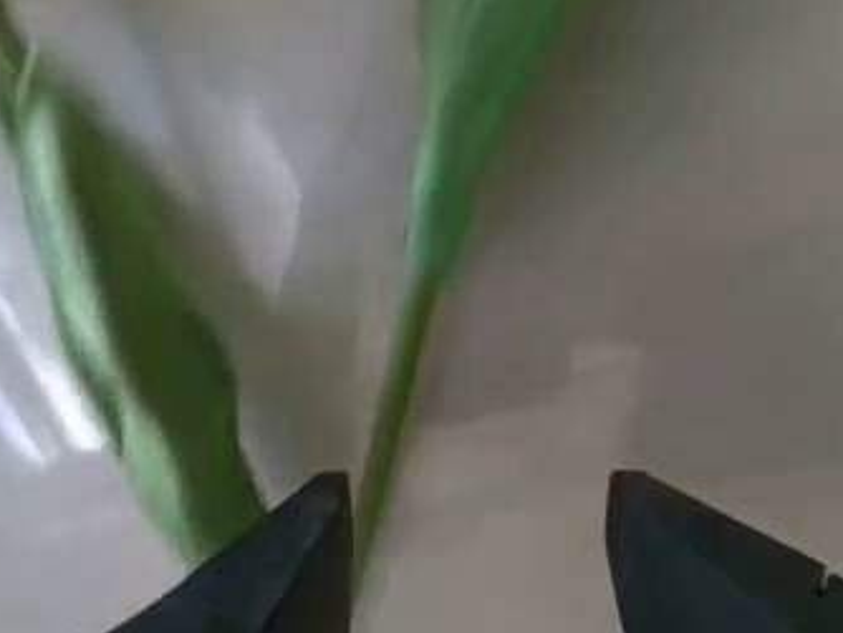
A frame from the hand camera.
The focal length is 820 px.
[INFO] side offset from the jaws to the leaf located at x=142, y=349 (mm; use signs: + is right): -50
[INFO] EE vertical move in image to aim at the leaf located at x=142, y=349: up
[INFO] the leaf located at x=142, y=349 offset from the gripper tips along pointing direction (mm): 16
